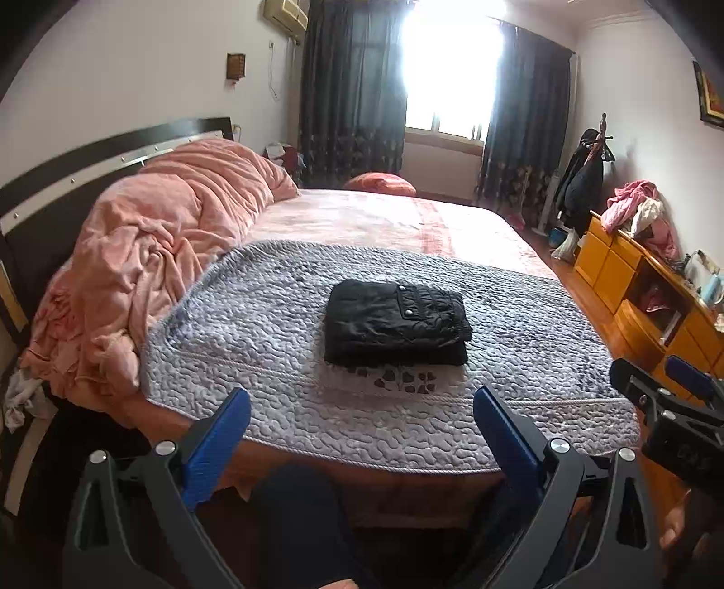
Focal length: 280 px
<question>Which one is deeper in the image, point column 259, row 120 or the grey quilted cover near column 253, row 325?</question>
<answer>Point column 259, row 120</answer>
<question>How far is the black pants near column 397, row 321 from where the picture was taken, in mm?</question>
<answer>600 mm</answer>
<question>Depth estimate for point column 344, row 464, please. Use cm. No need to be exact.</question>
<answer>44 cm</answer>
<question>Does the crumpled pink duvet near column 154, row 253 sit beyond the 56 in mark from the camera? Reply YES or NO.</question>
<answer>NO</answer>
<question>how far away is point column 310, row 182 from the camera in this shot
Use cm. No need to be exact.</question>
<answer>327 cm</answer>
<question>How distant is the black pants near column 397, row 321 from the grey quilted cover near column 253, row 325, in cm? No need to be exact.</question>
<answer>36 cm</answer>
